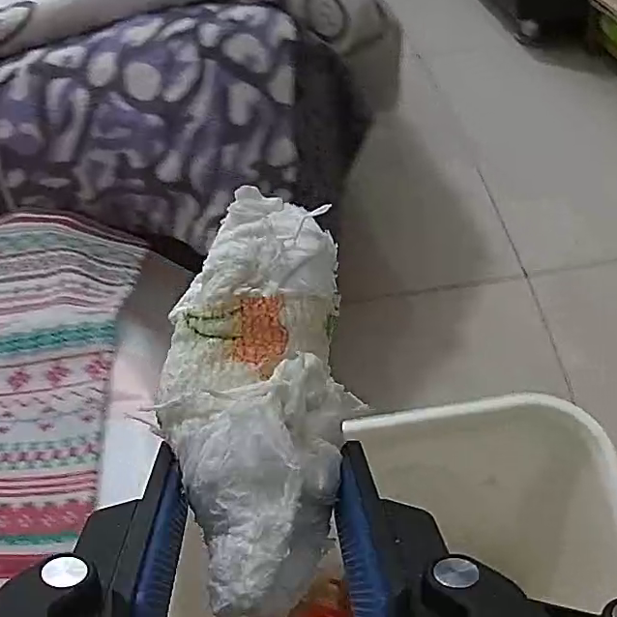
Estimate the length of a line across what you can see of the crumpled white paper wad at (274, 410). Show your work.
Physical span: about 3.6 cm
Edge pixels: (158, 392), (343, 421)
Span in pixels = sqrt((343 - 158)^2 + (421 - 392)^2) = 187 px
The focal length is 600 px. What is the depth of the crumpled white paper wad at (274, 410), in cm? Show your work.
Distance = focal length * physical span / span in pixels = 600 * 3.6 / 187 = 11.6 cm
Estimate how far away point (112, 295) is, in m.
0.41
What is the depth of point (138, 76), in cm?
45.5
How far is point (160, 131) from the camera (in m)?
0.45
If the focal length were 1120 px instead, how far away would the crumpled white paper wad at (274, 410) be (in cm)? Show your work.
Distance = focal length * physical span / span in pixels = 1120 * 3.6 / 187 = 21.6 cm
